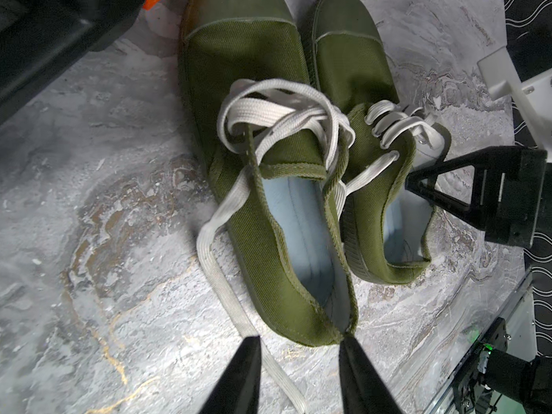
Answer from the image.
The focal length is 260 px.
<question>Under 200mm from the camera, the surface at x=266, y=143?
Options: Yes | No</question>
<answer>Yes</answer>
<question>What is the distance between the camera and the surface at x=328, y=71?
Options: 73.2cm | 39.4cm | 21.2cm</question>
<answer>21.2cm</answer>
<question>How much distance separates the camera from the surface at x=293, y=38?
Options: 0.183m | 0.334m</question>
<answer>0.183m</answer>
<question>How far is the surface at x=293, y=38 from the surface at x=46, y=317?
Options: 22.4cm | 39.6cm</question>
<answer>22.4cm</answer>
